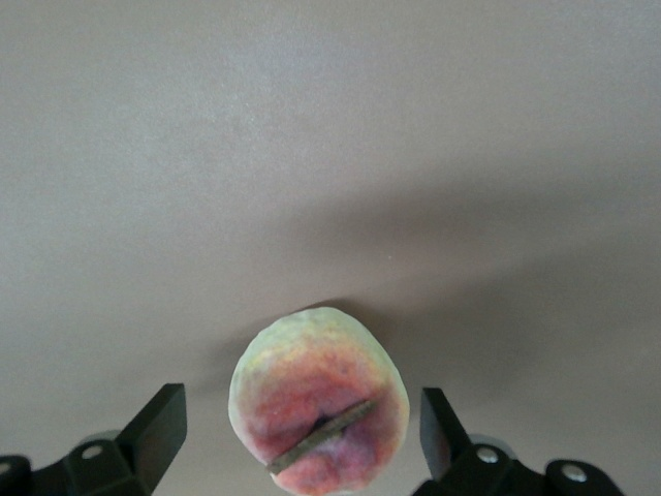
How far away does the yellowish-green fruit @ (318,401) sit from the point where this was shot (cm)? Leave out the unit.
15.5

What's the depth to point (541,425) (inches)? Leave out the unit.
8.5

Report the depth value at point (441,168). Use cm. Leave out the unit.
19.4

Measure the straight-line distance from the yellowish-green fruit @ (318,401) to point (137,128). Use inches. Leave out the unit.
6.2

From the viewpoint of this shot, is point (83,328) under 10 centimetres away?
no

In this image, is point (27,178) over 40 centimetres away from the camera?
no

